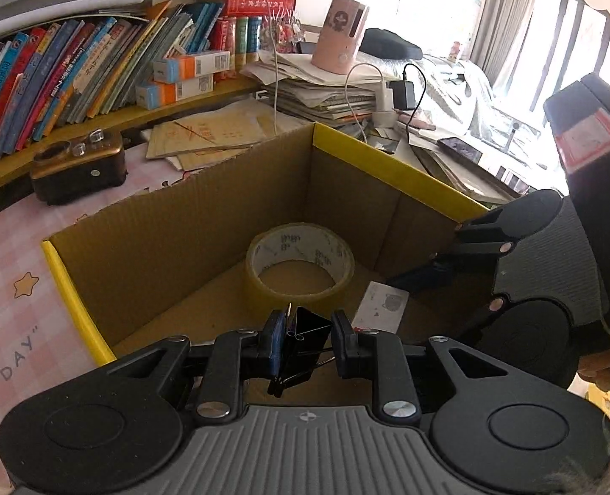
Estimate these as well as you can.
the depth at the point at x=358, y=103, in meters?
0.556 meters
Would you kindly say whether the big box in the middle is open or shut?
The box is open at the top.
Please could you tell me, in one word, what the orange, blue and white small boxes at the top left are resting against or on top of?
Books
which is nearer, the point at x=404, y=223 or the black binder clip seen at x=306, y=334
the black binder clip seen at x=306, y=334
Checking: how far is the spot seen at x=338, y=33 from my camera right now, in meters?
0.505 meters
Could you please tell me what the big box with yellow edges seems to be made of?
Brown cardboard
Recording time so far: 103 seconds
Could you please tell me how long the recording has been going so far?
103 seconds
